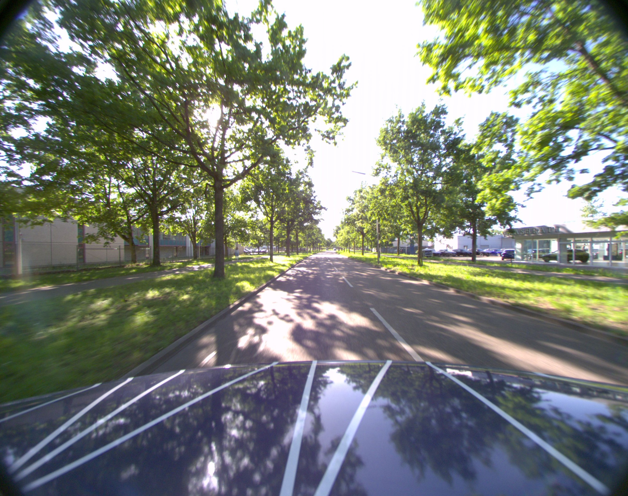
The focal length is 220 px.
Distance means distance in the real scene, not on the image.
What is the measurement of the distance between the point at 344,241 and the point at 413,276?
50664 millimetres

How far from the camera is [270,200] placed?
22.2 m

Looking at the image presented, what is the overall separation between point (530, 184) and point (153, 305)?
12.0 meters

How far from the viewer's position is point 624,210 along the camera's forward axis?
10.7 metres

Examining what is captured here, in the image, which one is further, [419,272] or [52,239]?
[52,239]

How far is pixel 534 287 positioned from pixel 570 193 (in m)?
3.62

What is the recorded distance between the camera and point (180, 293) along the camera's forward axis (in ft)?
26.3

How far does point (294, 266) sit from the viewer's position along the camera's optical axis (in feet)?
66.5

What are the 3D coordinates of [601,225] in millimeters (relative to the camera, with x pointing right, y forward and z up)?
(14969, 11535, 1321)

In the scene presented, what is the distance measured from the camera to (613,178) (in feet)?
20.7

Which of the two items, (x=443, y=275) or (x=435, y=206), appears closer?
(x=443, y=275)

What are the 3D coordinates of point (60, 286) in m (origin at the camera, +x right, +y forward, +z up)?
(-10.30, 8.90, -1.47)

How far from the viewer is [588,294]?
274 inches

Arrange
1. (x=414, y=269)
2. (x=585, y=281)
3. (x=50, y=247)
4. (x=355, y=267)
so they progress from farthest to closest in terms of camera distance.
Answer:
(x=50, y=247)
(x=355, y=267)
(x=414, y=269)
(x=585, y=281)

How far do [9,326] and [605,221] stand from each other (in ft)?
69.4

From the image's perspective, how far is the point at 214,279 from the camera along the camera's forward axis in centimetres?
1037

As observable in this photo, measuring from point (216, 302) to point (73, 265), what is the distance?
31.0 metres

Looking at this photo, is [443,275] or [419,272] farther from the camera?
[419,272]

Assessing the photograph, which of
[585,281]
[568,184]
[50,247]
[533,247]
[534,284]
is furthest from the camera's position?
[533,247]

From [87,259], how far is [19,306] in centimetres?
2873

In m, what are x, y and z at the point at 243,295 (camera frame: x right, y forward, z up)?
(-2.49, 7.70, -1.56)

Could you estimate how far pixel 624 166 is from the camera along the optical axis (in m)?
6.41

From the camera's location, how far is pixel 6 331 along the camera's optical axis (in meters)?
4.31
